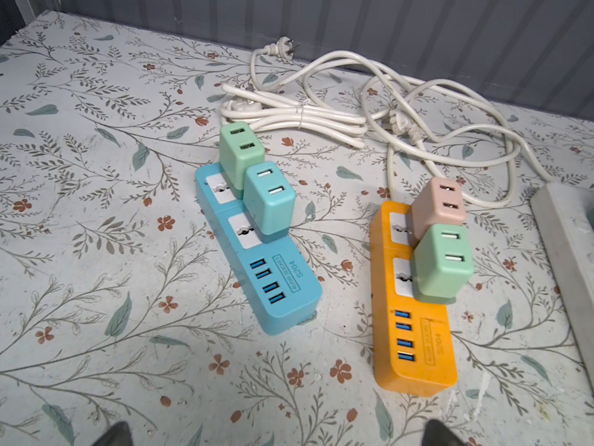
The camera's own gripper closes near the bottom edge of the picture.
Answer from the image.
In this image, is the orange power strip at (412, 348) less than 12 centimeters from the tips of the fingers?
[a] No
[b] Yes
a

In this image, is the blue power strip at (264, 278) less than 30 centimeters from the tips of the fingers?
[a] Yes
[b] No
a

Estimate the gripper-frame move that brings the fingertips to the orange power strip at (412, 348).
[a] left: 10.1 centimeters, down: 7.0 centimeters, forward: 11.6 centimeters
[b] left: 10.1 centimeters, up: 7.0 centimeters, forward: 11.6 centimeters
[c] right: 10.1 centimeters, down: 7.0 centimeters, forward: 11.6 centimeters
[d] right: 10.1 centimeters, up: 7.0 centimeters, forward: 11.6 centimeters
c

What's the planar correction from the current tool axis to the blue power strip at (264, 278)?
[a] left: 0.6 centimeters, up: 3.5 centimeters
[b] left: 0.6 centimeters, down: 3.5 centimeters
b

